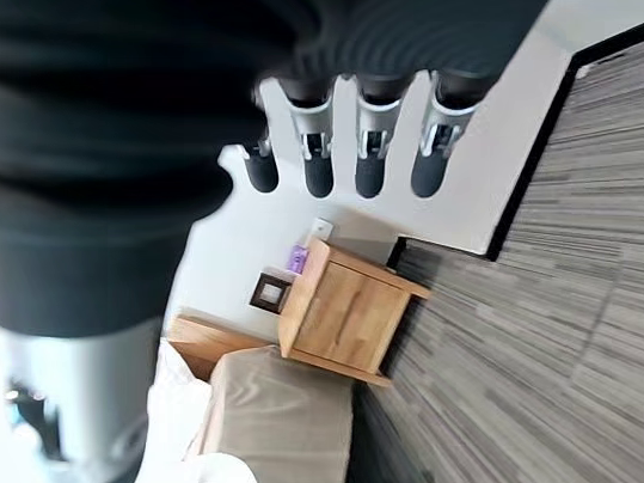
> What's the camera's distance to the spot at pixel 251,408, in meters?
approx. 1.080 meters
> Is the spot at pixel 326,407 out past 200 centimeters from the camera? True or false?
false
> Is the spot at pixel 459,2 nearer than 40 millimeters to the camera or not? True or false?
false
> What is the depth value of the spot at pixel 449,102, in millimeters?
approx. 127 millimeters
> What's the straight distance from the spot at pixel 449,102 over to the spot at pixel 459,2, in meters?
approx. 0.057 meters
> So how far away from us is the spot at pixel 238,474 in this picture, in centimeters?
approx. 72.7 centimeters
